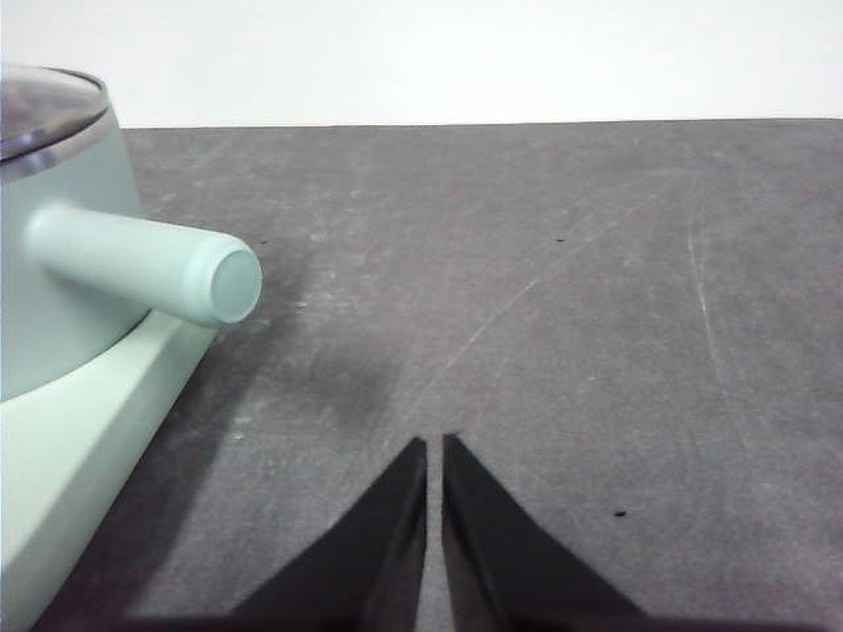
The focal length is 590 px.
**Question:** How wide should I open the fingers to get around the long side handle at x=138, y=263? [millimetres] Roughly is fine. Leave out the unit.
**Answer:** 28

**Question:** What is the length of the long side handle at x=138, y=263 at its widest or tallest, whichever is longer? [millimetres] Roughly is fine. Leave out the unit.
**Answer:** 87

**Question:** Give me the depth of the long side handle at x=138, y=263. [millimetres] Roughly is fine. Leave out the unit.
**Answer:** 193

